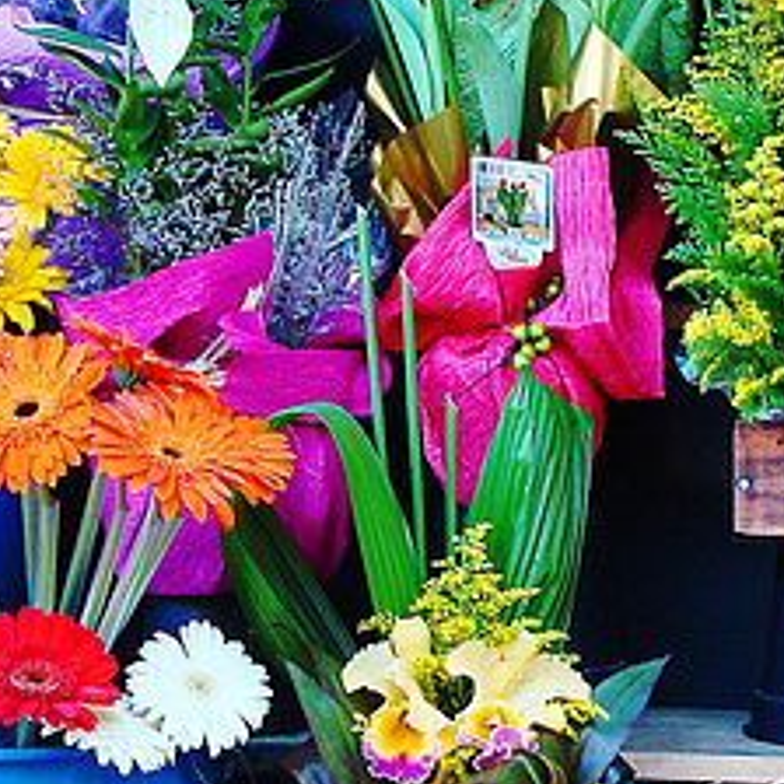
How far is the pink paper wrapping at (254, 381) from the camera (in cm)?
225.0
